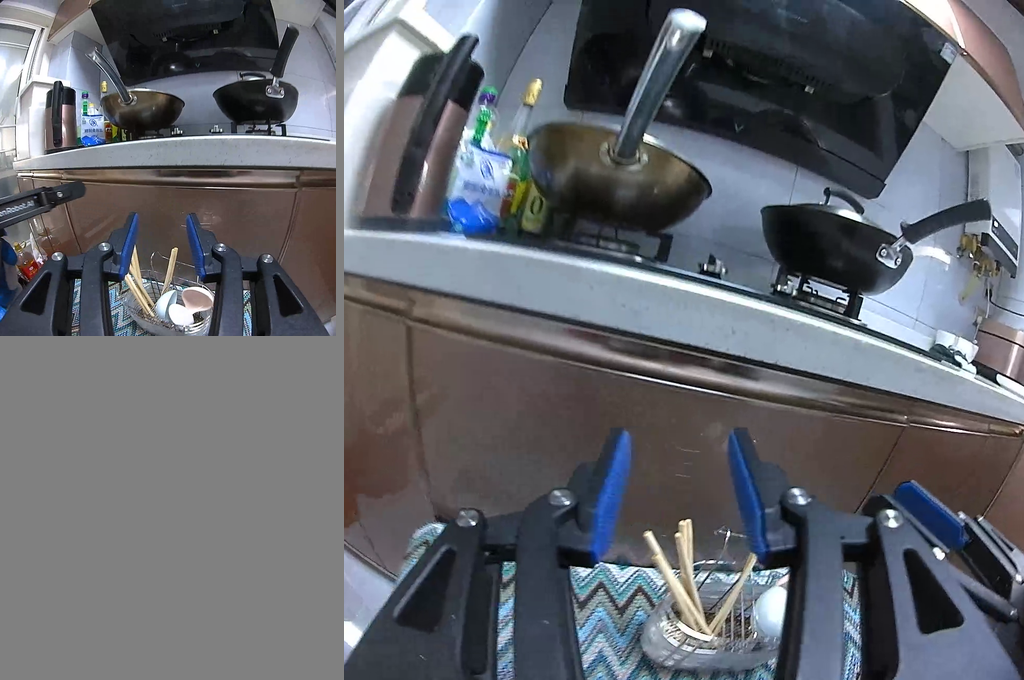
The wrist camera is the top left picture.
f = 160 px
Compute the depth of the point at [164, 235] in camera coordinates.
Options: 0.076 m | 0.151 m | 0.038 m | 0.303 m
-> 0.303 m
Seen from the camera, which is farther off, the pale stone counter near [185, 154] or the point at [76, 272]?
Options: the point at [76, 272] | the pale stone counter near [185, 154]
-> the pale stone counter near [185, 154]
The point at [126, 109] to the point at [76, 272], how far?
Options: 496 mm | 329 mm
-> 496 mm
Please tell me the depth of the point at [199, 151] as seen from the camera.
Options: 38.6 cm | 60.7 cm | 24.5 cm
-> 24.5 cm
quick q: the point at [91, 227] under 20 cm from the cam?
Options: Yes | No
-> No
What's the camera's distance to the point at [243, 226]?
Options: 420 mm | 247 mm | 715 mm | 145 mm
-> 247 mm
